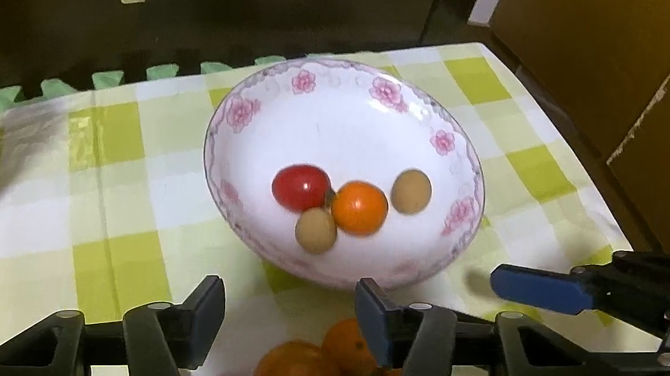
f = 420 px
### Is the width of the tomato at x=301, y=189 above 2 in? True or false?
false

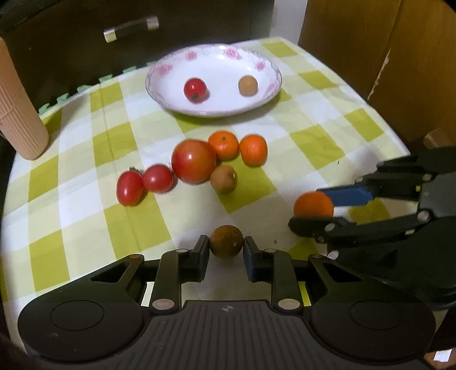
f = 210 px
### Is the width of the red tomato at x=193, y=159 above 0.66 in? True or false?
true

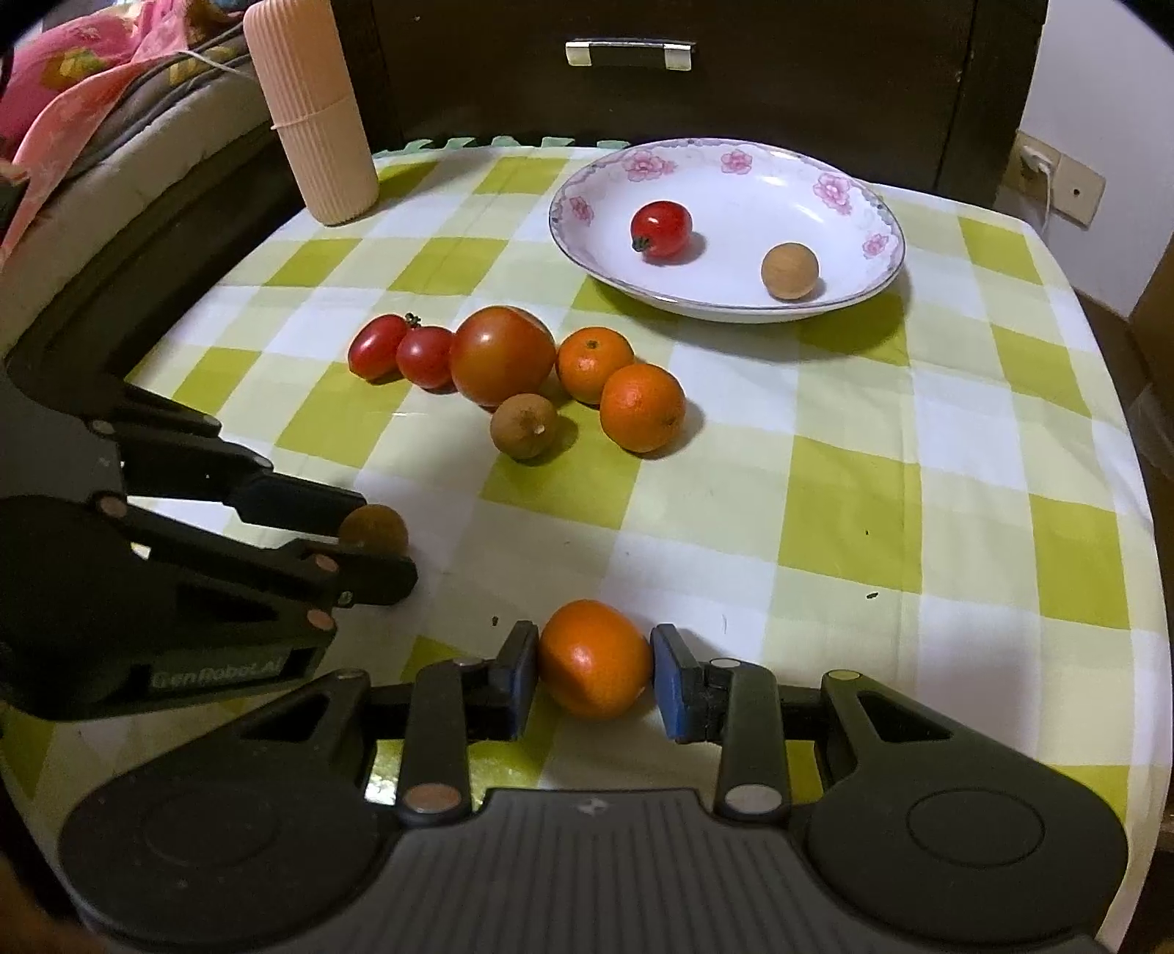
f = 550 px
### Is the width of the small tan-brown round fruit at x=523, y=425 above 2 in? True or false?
false

